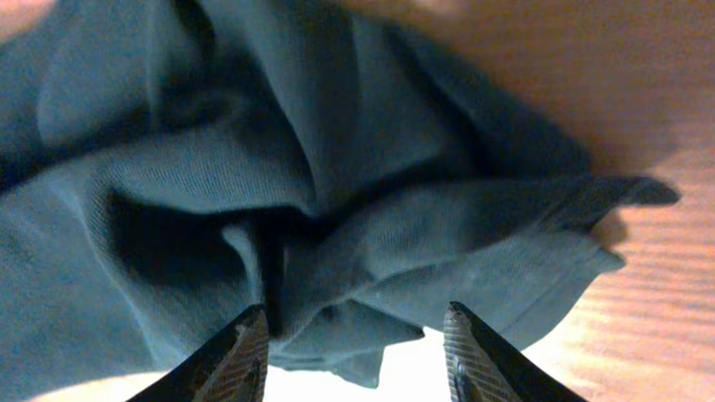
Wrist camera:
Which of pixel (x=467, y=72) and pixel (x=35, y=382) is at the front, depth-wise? Pixel (x=467, y=72).
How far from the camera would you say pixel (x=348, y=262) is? About 12.8 cm.
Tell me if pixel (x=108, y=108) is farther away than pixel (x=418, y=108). Yep.
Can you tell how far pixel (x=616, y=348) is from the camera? About 14.1 cm.
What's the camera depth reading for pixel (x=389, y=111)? About 12.4 cm.
